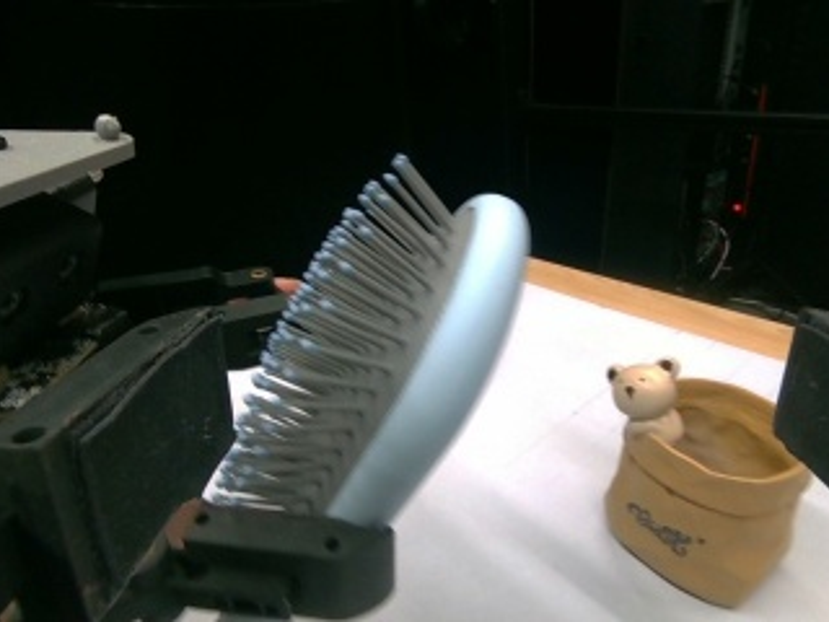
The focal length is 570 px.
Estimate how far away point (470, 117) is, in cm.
151.0
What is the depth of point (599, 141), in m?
1.352
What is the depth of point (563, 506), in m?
0.316
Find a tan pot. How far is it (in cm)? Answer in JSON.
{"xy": [700, 498], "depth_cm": 23.3}
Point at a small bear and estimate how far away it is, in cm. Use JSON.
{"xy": [643, 382], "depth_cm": 24.5}
